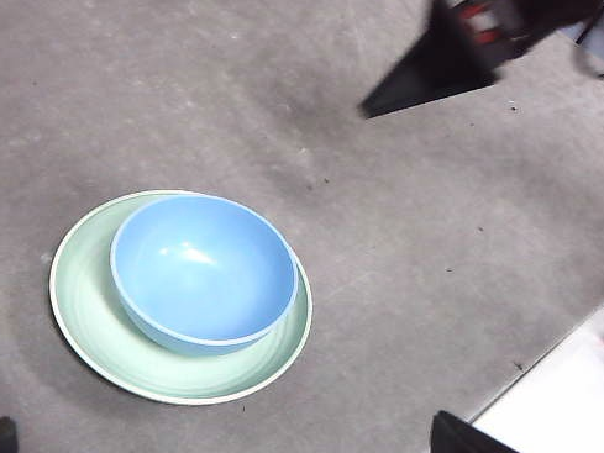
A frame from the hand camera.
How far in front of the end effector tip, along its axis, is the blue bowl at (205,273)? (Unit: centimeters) roughly 32.9 cm
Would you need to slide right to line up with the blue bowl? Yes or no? no
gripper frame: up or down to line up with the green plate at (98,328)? down
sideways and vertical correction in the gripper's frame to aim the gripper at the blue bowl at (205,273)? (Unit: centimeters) 1.8 cm to the left and 7.2 cm down
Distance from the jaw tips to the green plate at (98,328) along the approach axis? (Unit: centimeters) roughly 26.9 cm
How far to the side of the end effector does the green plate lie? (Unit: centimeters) 9.5 cm to the left
